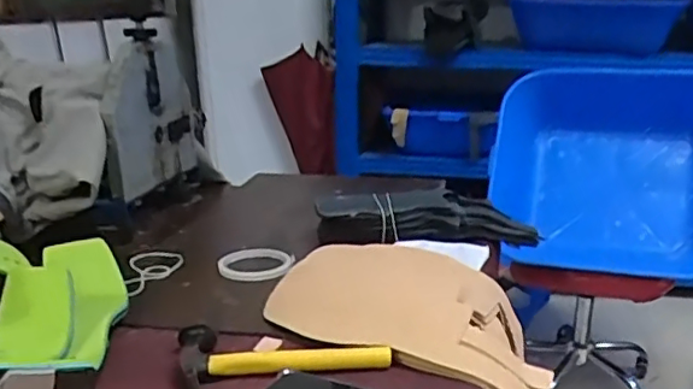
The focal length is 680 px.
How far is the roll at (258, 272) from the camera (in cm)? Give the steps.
Edge pixels: (217, 263), (294, 263)
Real size ≈ 10.0 cm
Size in the image = 294 - 217 = 77 px
Distance = focal length × real size / size in the image = 680 × 10.0 / 77 = 88.3 cm
